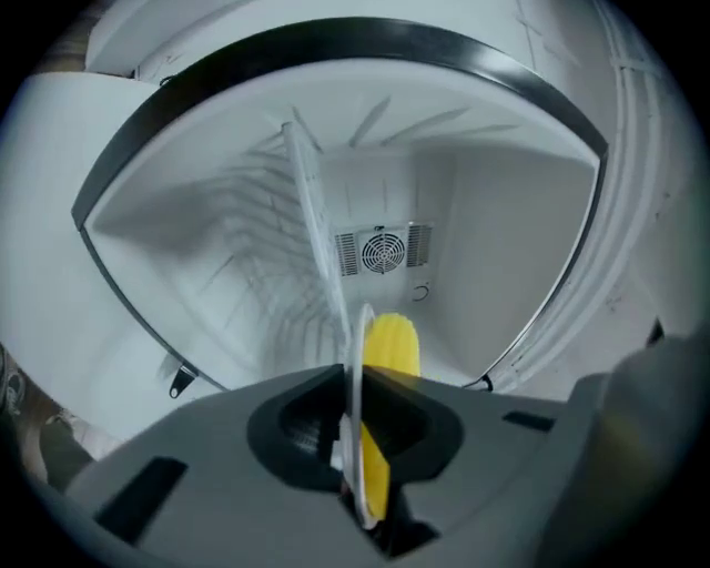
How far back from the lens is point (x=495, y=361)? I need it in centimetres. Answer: 20.8
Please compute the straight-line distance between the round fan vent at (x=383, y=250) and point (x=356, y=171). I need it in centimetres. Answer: 13.9
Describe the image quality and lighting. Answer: The view has strong fisheye distortion with dark corners, cool dim lighting and some softness.
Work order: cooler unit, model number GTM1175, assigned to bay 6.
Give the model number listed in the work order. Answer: The model number is GTM1175.
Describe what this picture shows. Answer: A gripper holds a thin white item and something yellow in front of an open white compartment with ribbed walls, a thin white divider and a round fan vent at the back.
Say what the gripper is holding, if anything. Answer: It is holding a thin white plate-like object seen edge-on, with something yellow against it.
